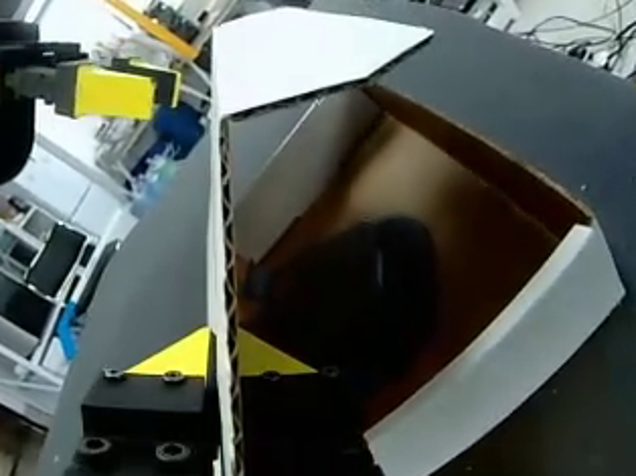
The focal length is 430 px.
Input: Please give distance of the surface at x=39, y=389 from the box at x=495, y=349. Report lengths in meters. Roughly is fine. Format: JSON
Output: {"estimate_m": 3.4}
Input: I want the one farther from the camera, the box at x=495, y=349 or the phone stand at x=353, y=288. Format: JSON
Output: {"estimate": "phone stand"}
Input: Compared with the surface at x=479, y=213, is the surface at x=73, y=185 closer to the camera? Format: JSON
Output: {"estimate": false}
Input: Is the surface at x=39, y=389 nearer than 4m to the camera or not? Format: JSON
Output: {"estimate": true}
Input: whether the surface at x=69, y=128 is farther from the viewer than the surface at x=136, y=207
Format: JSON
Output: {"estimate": true}
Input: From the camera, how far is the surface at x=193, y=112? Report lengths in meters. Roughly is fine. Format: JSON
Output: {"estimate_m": 4.4}
